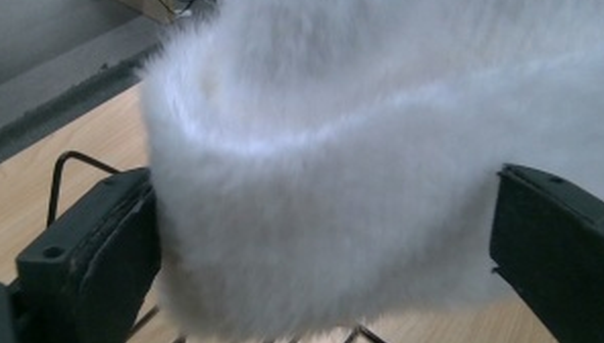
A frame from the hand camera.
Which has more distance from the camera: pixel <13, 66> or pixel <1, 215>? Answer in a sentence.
In this photo, of pixel <1, 215> and pixel <13, 66>, the more distant one is pixel <13, 66>.
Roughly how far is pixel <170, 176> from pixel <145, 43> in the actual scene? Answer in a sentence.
Between pixel <170, 176> and pixel <145, 43>, the distance is 1645 mm.
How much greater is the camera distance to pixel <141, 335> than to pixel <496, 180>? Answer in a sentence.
Relative to the camera, pixel <141, 335> is deeper than pixel <496, 180> by 191 mm.
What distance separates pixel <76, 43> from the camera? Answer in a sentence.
The distance from the camera to pixel <76, 43> is 1554 mm.
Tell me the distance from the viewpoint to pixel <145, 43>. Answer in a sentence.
Looking through the camera, pixel <145, 43> is about 1577 mm away.
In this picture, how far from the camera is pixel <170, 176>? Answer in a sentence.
The distance from the camera to pixel <170, 176> is 95 mm.
